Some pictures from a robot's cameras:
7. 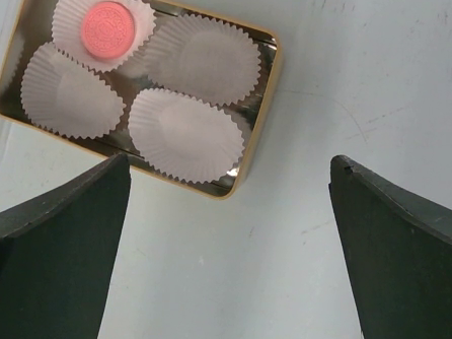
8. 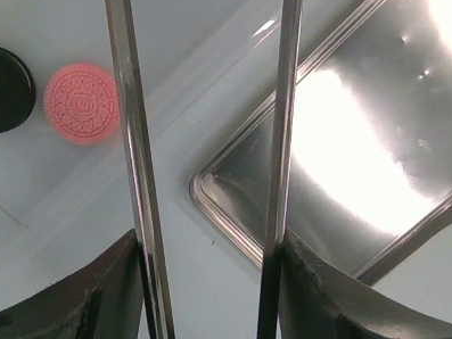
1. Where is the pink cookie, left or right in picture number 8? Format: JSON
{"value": "left"}
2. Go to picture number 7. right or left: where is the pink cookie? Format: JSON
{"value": "left"}
